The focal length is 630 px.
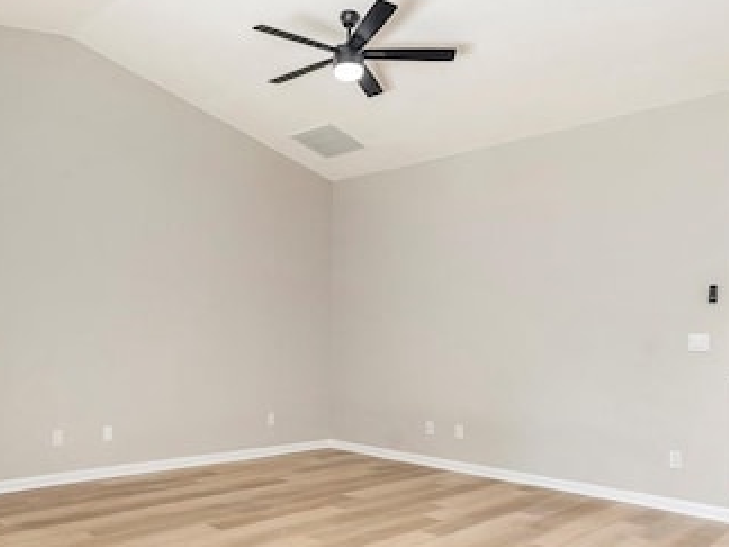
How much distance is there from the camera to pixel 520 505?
4.68 metres

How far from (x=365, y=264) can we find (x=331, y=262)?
0.50 meters

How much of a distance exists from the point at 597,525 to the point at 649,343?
1497mm

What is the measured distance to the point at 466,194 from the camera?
6206 mm

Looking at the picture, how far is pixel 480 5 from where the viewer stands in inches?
167

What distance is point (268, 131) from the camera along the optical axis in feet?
20.8

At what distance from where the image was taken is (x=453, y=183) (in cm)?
630

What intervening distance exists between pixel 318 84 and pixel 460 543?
3723 mm

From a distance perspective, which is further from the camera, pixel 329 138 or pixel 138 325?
pixel 329 138

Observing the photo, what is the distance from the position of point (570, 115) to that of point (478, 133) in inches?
31.0

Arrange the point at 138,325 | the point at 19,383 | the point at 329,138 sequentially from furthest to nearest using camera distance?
the point at 329,138
the point at 138,325
the point at 19,383

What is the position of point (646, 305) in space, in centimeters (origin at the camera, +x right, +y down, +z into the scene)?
(210, 27, 506)

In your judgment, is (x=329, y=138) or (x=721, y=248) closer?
(x=721, y=248)

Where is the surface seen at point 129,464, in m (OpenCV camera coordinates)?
(-2.05, 1.66, 5.14)

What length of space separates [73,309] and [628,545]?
14.2 feet

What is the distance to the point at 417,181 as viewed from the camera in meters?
6.58

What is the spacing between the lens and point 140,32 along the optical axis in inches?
195

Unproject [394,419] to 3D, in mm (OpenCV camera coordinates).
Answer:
(287, 1534, 6492)

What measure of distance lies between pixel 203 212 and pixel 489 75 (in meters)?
2.77

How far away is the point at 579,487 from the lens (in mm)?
5168

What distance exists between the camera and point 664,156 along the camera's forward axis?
507 cm

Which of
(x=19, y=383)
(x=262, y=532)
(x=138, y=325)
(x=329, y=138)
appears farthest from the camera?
(x=329, y=138)

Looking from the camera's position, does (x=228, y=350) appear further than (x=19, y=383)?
Yes
